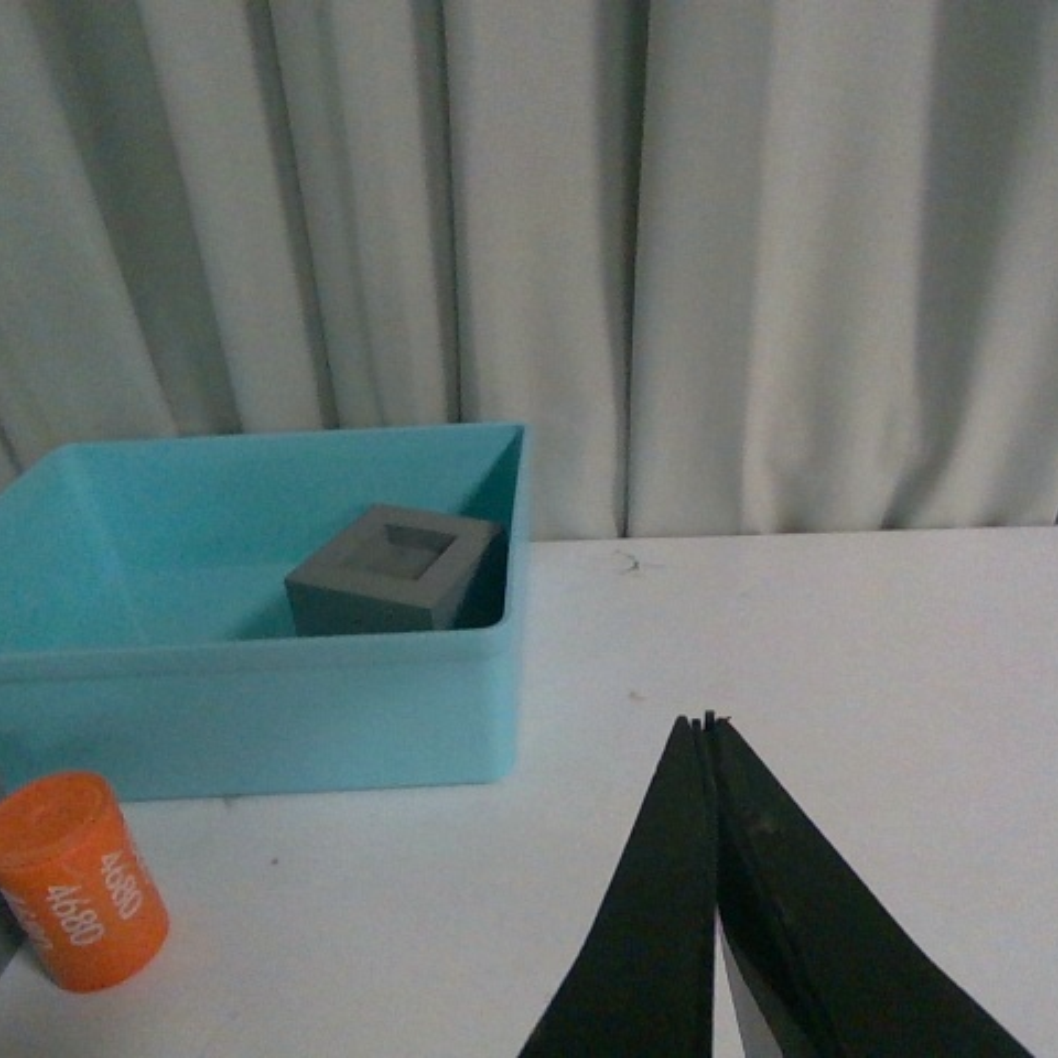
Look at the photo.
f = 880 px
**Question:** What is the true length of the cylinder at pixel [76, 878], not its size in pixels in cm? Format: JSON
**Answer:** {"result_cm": 8.9}

